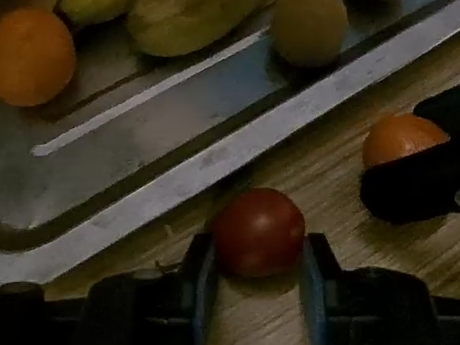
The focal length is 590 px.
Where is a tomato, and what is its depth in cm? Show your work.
Position in the image: (259, 228)
Opposite edges: (211, 232), (304, 232)
Apparent size = 304 - 211 = 93 px
Physical size: about 2.7 cm
Depth = focal length * physical size / apparent size = 590 * 2.7 / 93 = 17.1 cm
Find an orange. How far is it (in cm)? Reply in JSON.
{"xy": [27, 61], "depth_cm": 18.5}
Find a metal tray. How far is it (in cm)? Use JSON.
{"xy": [14, 193], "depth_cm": 19.0}
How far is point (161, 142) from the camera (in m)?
0.206
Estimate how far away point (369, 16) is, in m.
0.238
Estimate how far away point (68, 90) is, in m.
0.210
